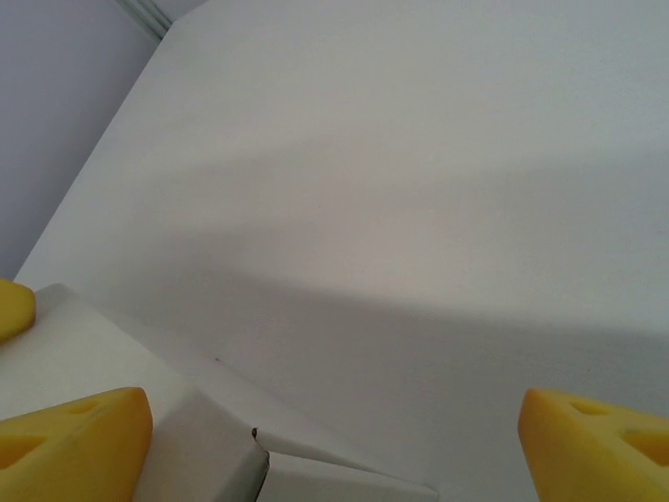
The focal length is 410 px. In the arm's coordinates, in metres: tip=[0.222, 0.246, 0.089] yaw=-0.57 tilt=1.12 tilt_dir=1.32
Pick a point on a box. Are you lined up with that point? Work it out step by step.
Box: at (208, 449)
Spot straight below the gripper: (459, 444)
Gap right in the image ~ -0.027 m
Gap up in the image ~ -0.008 m
Image right, in the arm's axes = (cos(yaw), sin(yaw)) = (cos(-0.57), sin(-0.57)) = (0.842, -0.540)
Image up, in the arm's axes = (-sin(yaw), cos(yaw)) = (0.540, 0.842)
Move = gap right * image right + gap up * image up = -0.027 * (0.842, -0.540) + (-0.008) * (0.540, 0.842) = (-0.027, 0.008) m
New position = tip + move = (0.222, 0.246) + (-0.027, 0.008) = (0.195, 0.254) m
Length of the move = sqrt((-0.027)**2 + 0.008**2) = 0.028 m
Lined up (within 0.02 m)? 0.028 >= 0.02, so no
